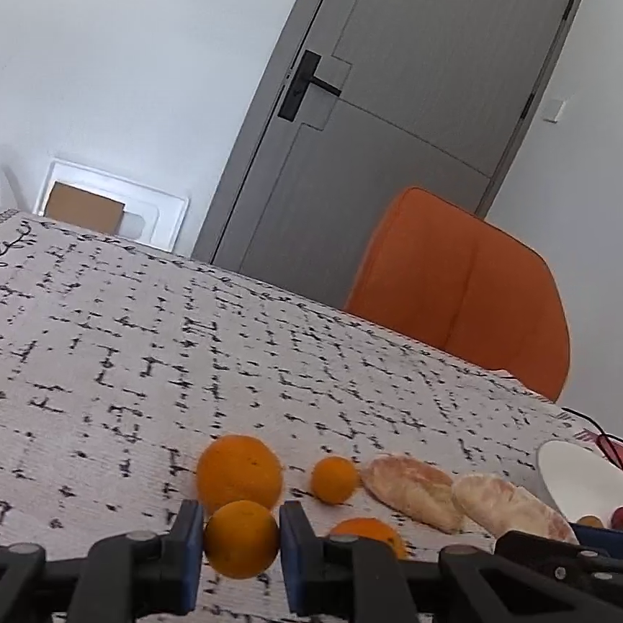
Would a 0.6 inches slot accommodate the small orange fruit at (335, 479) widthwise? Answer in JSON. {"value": false}
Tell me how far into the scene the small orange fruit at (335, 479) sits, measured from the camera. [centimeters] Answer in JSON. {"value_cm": 27}
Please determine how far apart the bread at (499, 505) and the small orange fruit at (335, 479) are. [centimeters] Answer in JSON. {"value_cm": 8}
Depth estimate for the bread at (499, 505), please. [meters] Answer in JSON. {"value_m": 0.22}
